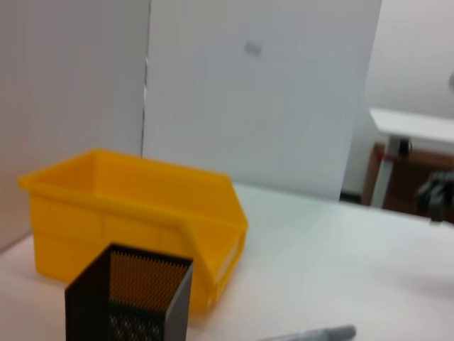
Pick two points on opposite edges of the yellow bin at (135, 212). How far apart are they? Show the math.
Physical size ≈ 24.1 cm
Edges: (29, 208), (242, 252)
Apparent size = √((242 - 29)² + (252 - 208)²) = 217 px
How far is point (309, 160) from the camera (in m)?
0.815
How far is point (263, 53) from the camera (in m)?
0.769
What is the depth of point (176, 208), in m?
0.545
